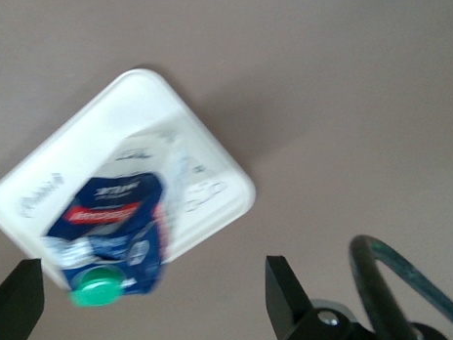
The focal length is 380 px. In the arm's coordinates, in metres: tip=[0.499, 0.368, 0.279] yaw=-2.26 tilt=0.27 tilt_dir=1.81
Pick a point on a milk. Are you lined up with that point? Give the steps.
Milk: at (107, 235)
Going straight down, the gripper lands at: (207, 98)
Error right in the image ≈ -0.052 m
Error up in the image ≈ -0.048 m
Image right, in the arm's axes = (cos(yaw), sin(yaw)) = (cos(-2.26), sin(-2.26)) = (-0.636, -0.772)
Image up, in the arm's axes = (-sin(yaw), cos(yaw)) = (0.772, -0.636)
Move = error right × image right + error up × image up = -0.052 × (-0.636, -0.772) + (-0.048) × (0.772, -0.636) = (-0.004, 0.071) m
Goal = tip + move = (0.499, 0.368) + (-0.004, 0.071) = (0.495, 0.439) m
Distance to move = √((-0.004)² + 0.071²) = 0.071 m
Lined up (within 0.02 m)? 0.071 ≥ 0.02, so no
